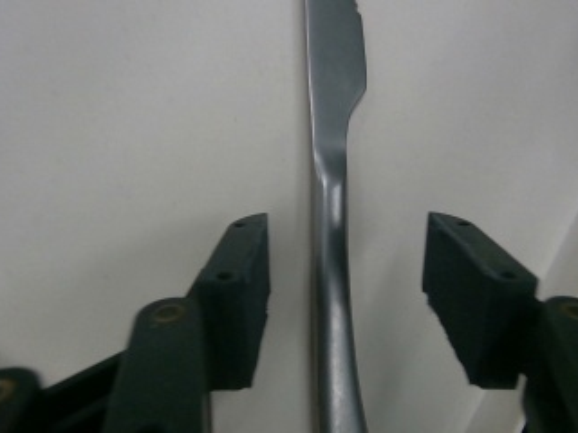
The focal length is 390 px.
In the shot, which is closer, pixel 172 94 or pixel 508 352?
pixel 508 352

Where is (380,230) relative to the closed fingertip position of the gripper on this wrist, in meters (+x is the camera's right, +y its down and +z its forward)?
(0.014, -0.003, 0.020)

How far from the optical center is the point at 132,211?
4.47 inches

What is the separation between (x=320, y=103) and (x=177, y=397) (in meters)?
0.102

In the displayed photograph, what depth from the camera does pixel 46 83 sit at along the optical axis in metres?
0.110

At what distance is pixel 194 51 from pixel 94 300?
3.04 inches

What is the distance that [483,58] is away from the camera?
14.8 cm

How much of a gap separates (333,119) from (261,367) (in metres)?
0.081

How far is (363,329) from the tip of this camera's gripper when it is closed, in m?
0.035

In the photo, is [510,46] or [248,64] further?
[510,46]

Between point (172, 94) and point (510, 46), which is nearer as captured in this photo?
point (172, 94)

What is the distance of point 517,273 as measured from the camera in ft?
0.227

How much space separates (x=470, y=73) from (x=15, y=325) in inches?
6.61

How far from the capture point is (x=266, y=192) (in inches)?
4.87

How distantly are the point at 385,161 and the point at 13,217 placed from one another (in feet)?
0.363

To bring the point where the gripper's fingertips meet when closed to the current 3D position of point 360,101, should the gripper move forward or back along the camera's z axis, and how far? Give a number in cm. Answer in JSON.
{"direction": "forward", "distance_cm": 2.1}

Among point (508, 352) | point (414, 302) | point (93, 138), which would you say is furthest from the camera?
point (414, 302)

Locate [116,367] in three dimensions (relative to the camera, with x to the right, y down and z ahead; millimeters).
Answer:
(-28, 25, 65)

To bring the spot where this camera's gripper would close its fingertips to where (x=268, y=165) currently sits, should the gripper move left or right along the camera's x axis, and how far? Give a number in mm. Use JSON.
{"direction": "left", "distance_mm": 24}

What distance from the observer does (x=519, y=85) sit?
5.99 inches

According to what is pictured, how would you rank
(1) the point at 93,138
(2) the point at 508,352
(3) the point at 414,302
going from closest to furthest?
(2) the point at 508,352
(1) the point at 93,138
(3) the point at 414,302

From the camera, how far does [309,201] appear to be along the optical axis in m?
0.127

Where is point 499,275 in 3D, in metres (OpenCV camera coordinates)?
(0.038, 0.011, 0.069)

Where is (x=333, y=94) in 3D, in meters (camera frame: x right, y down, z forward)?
(0.015, -0.040, 0.129)

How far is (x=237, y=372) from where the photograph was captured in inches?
2.89

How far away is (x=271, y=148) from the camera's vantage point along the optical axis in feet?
0.410

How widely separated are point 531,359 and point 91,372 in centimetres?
7.4
